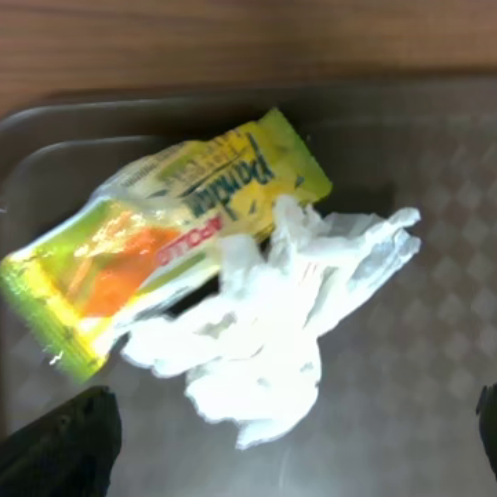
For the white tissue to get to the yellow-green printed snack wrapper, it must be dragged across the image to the left.
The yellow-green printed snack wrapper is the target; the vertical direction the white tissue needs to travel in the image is up.
